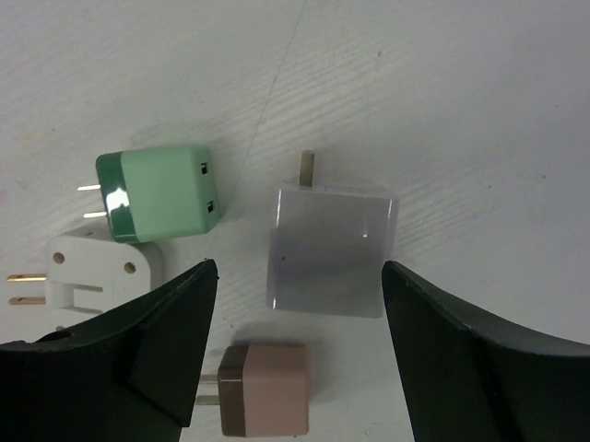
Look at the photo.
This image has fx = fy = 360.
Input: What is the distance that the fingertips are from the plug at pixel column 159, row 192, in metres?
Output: 0.069
